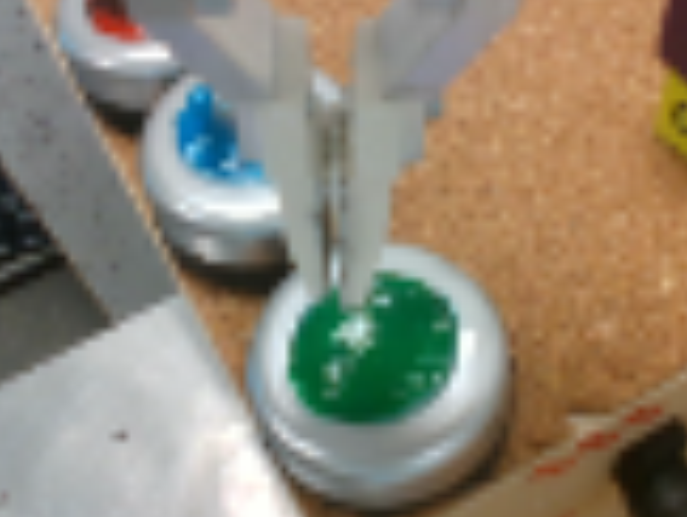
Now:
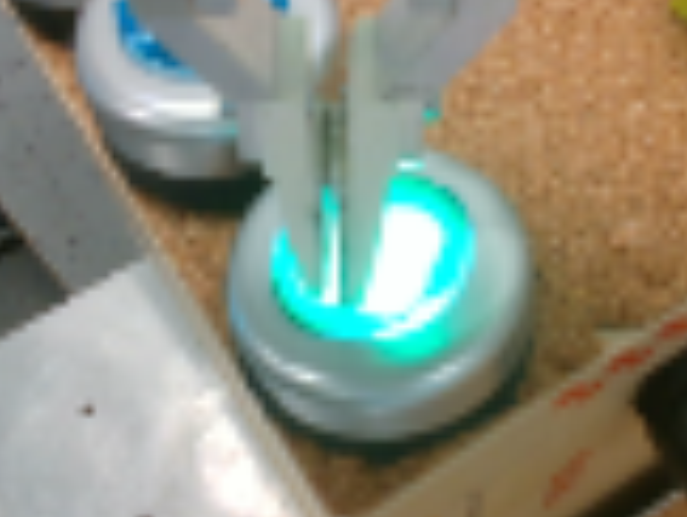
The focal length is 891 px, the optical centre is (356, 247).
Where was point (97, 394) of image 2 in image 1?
[131, 421]
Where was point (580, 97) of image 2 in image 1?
[570, 208]
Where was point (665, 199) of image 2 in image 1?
[636, 301]
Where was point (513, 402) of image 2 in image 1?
[489, 478]
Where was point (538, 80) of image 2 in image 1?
[534, 190]
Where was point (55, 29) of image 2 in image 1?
[120, 120]
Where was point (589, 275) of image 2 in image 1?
[563, 367]
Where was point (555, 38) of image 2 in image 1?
[552, 152]
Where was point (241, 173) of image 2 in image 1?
[268, 262]
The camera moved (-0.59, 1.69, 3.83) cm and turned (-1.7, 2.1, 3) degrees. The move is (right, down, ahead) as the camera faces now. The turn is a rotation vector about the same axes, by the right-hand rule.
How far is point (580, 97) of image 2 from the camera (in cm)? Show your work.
Match in image 1: (570, 208)
Lens distortion: small
With the camera's turn undone = (570, 208) rotated by (1.7, -2.1, -3) degrees = (533, 172)
Parallax in y = 172 - 97 = 75 px
Pixels from centre = 172 - 247 = -75 px
Depth = (focal length * move down - pixels from centre * move ahead) / parallax = (891 * 1.69 - (-75) * 3.83) / 75 = (1505.79 - (-287.25)) / 75 = 1793.04 / 75 = 23.9 cm
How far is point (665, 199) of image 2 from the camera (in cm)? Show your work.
Match in image 1: (636, 301)
Lens distortion: small
With the camera's turn undone = (636, 301) rotated by (1.7, -2.1, -3) degrees = (602, 260)
Parallax in x = 602 - 665 = -63 px
Pixels from centre = 602 - 356 = 246 px
Depth = (focal length * move right - pixels from centre * move ahead) / parallax = (891 * (-0.59) - 246 * 3.83) / (-63) = (-525.69 - 942.18) / (-63) = -1467.87 / (-63) = 23.3 cm
